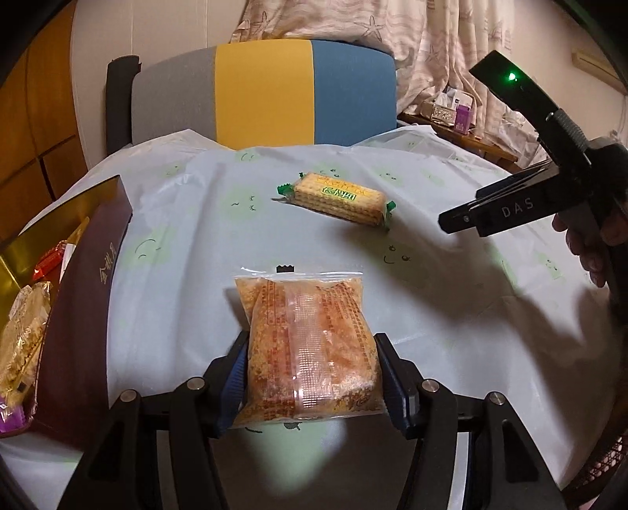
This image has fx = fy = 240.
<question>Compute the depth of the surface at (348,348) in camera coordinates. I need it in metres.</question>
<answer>0.10 metres.</answer>
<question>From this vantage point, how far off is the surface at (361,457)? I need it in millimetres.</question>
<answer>81 millimetres.</answer>
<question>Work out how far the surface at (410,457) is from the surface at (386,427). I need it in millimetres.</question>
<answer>20 millimetres.</answer>
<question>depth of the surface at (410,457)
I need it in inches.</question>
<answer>3 inches.</answer>
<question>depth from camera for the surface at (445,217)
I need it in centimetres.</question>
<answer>17 centimetres.</answer>
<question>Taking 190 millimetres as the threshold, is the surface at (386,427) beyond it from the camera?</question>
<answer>No.</answer>
